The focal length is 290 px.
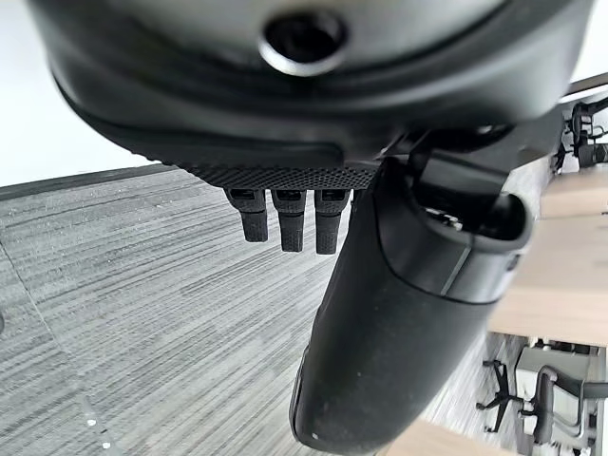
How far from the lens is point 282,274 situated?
0.845 metres

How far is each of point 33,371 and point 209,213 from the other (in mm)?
411

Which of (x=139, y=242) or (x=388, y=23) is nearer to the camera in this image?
(x=388, y=23)

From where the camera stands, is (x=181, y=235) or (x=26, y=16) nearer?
(x=26, y=16)

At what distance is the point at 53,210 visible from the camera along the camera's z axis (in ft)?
1.605

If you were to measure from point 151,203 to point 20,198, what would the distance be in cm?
19.3

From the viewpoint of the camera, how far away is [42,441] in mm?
461

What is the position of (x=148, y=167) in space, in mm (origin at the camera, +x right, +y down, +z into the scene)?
(-352, -148, 600)

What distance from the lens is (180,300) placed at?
0.636m

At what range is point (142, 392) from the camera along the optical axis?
0.573 metres

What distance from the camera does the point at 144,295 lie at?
1.920 feet

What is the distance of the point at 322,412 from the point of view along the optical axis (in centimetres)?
7.4

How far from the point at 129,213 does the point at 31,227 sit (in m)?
0.144

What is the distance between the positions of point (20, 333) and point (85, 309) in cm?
8.9

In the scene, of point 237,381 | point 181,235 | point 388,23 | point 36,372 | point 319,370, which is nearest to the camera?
point 388,23

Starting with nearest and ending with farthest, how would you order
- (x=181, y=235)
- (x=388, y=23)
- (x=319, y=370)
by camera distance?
(x=388, y=23), (x=319, y=370), (x=181, y=235)

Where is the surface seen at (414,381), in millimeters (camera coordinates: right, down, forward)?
(21, 31, 63)

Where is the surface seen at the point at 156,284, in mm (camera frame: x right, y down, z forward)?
(-337, 93, 602)

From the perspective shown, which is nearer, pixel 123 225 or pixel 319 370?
pixel 319 370

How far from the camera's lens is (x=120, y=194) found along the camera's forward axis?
56.2cm

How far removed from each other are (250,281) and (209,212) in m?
0.207

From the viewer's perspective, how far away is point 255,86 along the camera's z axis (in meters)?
0.046

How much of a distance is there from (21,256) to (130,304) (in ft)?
0.599
